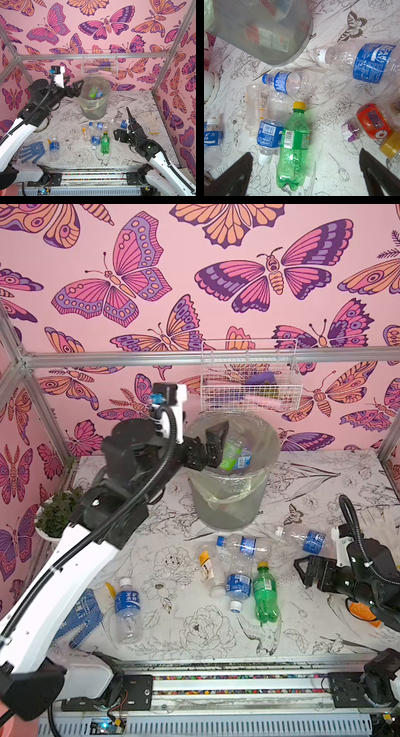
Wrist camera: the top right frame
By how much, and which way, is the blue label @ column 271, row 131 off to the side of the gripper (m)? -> left 0.08 m
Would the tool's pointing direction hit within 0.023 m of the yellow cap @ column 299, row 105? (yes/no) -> no
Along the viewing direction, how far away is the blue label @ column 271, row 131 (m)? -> approx. 0.25 m
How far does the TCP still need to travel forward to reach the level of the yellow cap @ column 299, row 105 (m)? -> approx. 0.16 m
